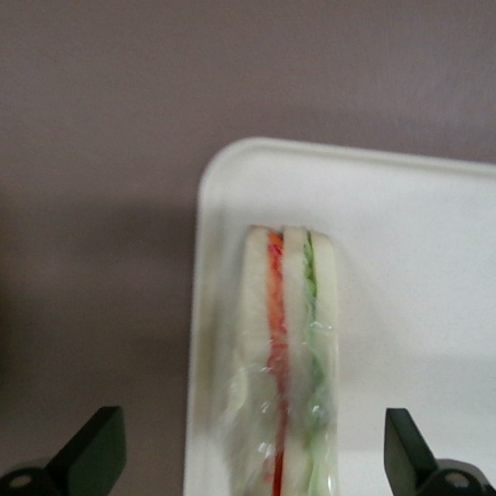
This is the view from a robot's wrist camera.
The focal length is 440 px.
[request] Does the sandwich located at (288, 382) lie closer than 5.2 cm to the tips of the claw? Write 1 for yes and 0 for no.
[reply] 1
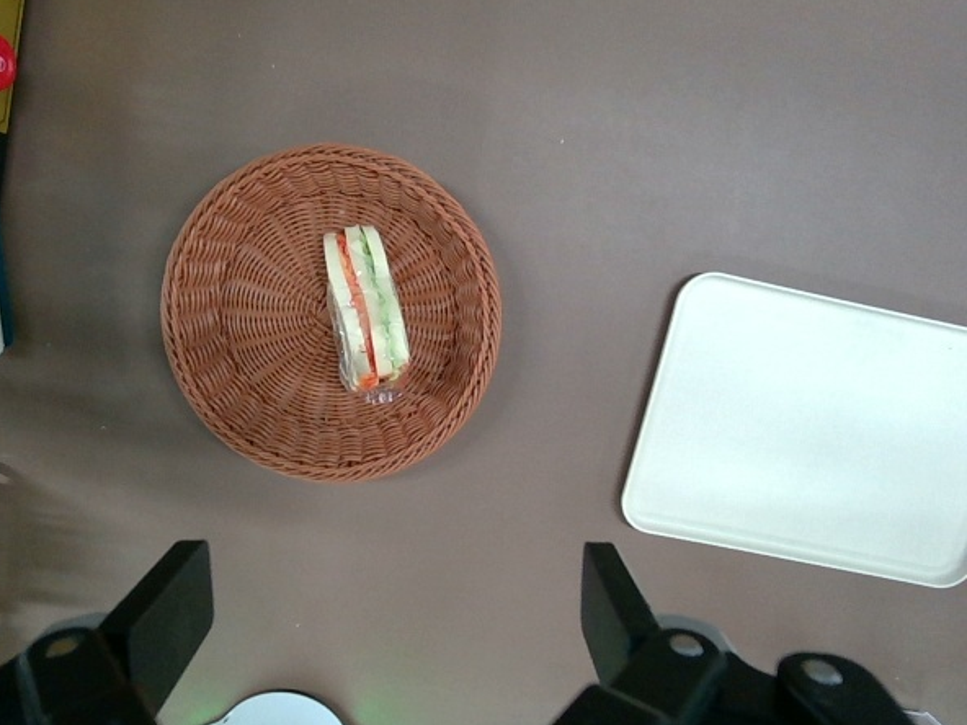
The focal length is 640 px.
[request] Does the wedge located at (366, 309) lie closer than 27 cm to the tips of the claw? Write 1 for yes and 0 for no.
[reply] 0
